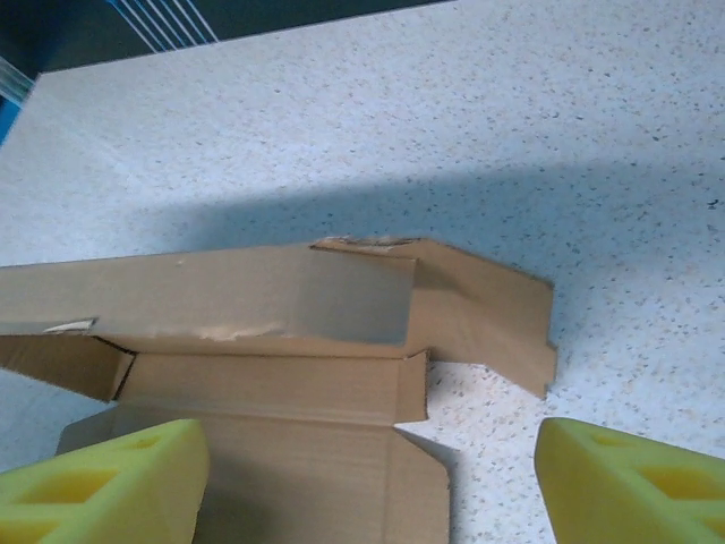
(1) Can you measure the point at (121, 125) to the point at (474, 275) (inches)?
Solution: 22.6
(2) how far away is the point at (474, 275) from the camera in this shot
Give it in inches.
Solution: 7.6
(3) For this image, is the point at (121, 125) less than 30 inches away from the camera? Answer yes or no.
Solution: Yes
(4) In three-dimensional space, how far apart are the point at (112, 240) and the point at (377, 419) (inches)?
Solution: 14.7
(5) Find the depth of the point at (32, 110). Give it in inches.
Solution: 26.9
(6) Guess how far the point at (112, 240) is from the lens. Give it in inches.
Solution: 19.7
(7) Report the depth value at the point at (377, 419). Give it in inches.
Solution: 12.7
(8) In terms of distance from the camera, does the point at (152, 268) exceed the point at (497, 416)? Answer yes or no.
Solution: No
